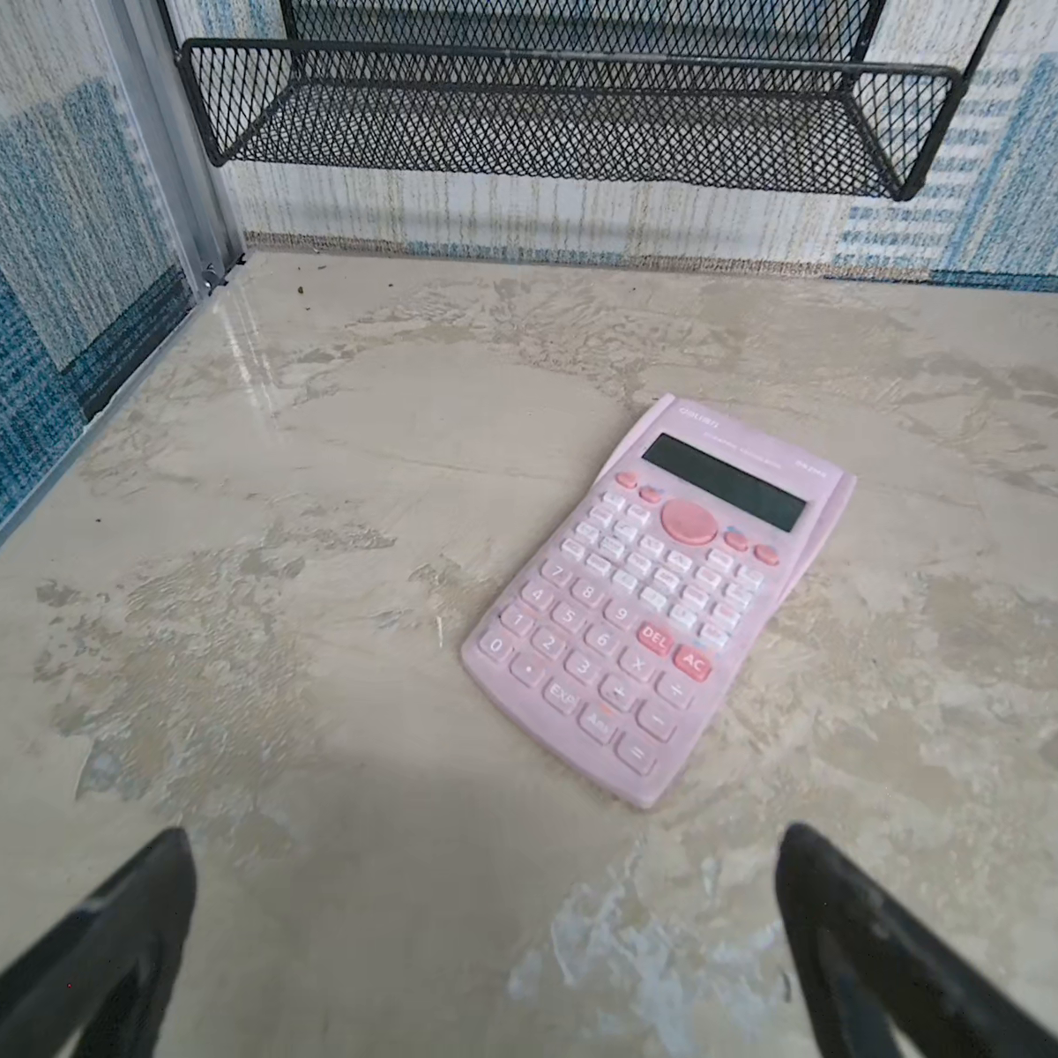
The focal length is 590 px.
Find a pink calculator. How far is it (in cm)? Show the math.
Location: (607, 651)
Edges: (561, 525), (751, 646)
Size in pixels = sqrt((751 - 561)^2 + (646 - 525)^2) = 225 px
Actual size ≈ 7.5 cm
Distance = focal length * actual size / size in pixels = 590 * 7.5 / 225 = 19.7 cm
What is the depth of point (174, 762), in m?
0.18
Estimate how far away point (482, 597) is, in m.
0.22
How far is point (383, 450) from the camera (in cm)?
26.9
